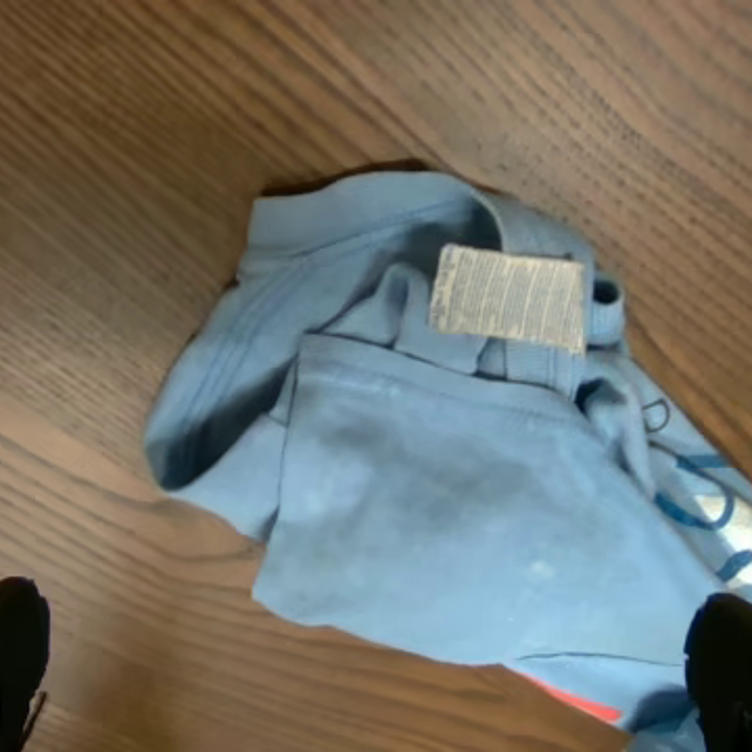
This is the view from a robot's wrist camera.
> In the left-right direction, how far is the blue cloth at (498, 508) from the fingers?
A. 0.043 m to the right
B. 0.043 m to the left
A
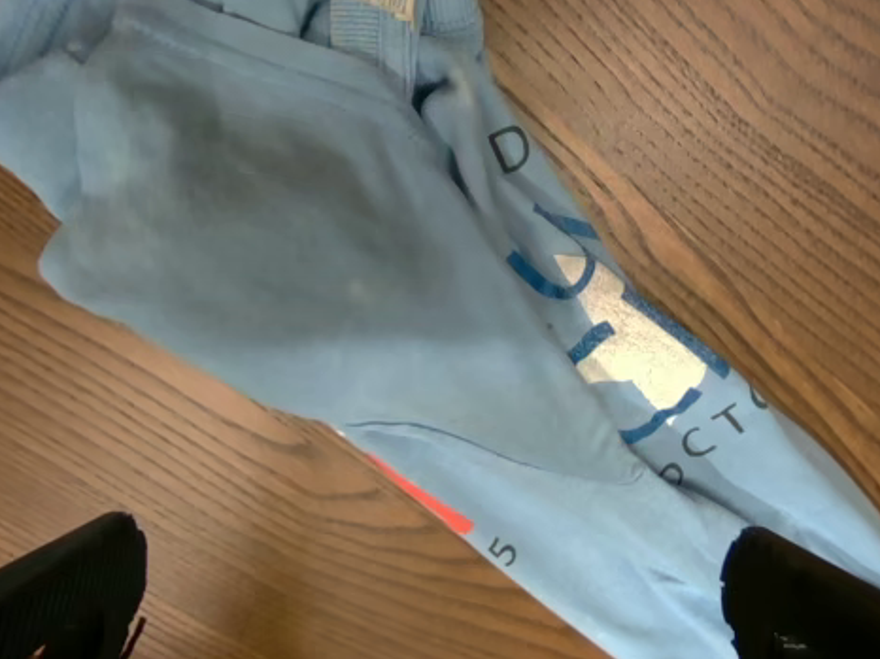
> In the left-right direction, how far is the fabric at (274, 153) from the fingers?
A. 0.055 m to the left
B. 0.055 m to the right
A
